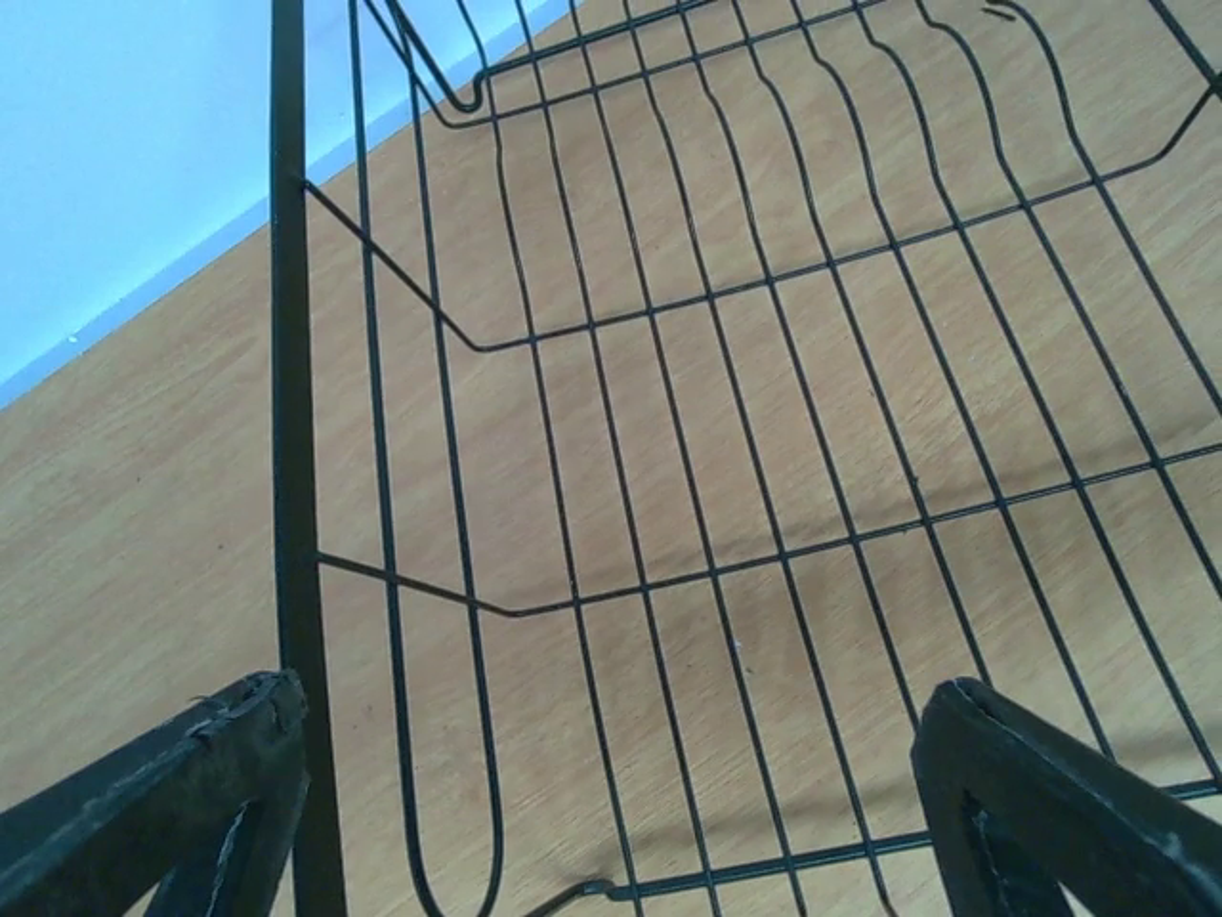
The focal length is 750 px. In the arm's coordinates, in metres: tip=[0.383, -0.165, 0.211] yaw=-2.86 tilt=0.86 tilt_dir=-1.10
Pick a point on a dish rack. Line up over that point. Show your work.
Dish rack: at (600, 132)
Spot straight below the gripper: (724, 745)
Error right in the image: about -0.051 m
Error up in the image: about 0.297 m
Image right, in the arm's axes = (cos(yaw), sin(yaw)) = (cos(-2.86), sin(-2.86)) = (-0.961, -0.278)
Image up, in the arm's axes = (-sin(yaw), cos(yaw)) = (0.278, -0.961)
Move = error right * image right + error up * image up = -0.051 * (-0.961, -0.278) + 0.297 * (0.278, -0.961) = (0.132, -0.271) m
New position = tip + move = (0.383, -0.165) + (0.132, -0.271) = (0.515, -0.436) m
Distance to move = sqrt(0.132^2 + (-0.271)^2) = 0.301 m
Lined up to begin with (within 0.02 m)? 0.301 >= 0.02, so no
